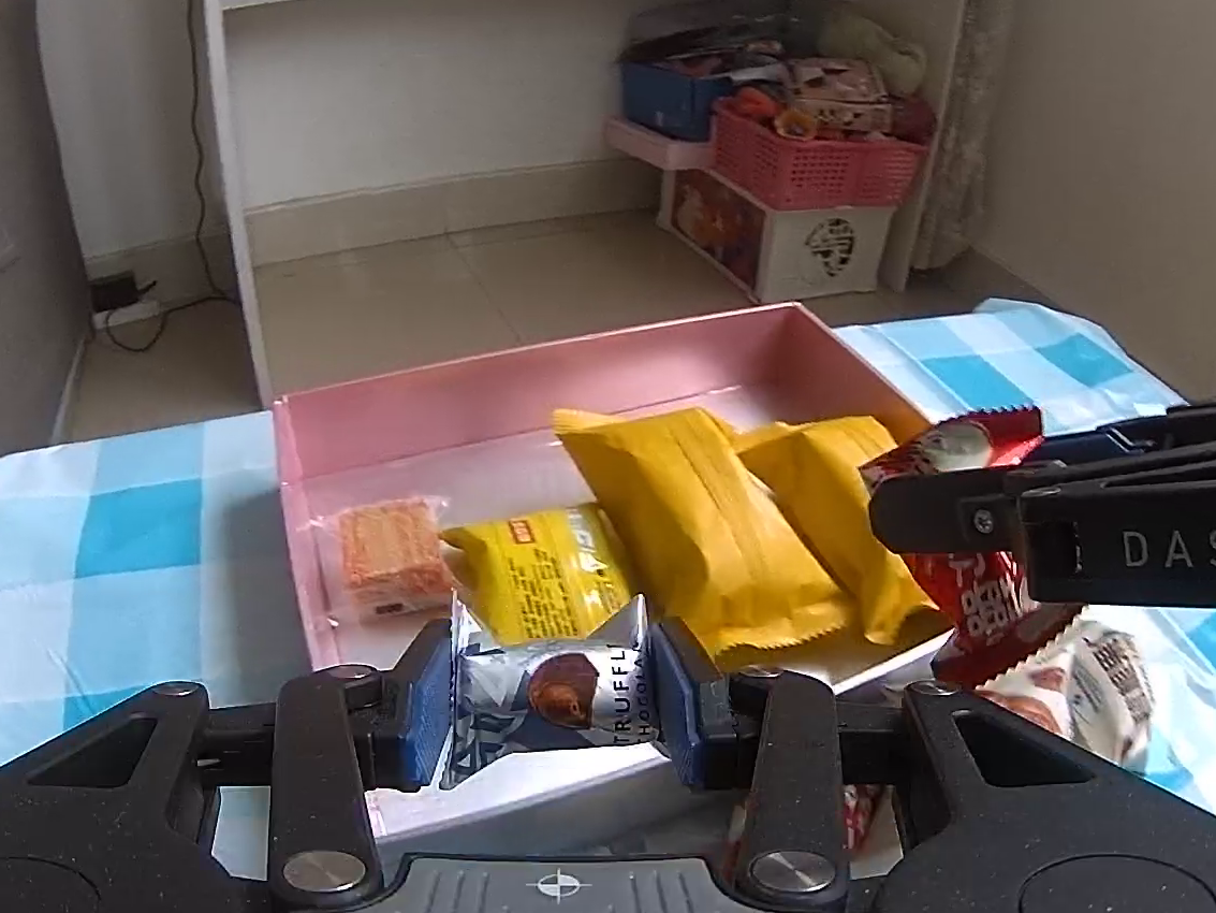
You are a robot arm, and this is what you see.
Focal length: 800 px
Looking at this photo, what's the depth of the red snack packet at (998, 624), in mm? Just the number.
160

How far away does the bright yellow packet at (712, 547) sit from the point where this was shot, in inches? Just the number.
10.1

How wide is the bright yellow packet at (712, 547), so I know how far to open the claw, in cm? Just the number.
5.1

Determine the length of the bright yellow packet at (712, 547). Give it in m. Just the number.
0.101

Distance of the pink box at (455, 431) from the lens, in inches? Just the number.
13.7

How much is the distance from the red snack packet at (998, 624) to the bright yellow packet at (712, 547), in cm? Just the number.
10.9

